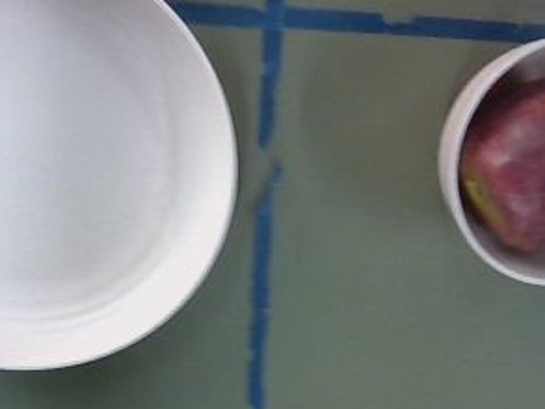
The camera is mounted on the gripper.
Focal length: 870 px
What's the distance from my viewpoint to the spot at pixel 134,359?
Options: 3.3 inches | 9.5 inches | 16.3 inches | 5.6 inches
16.3 inches
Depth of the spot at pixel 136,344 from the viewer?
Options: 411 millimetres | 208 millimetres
411 millimetres
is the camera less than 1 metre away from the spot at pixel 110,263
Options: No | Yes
Yes
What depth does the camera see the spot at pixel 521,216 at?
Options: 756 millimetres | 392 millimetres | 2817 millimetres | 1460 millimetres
392 millimetres
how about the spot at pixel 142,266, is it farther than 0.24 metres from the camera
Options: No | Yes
Yes
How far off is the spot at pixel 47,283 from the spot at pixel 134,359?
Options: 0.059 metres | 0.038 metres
0.059 metres
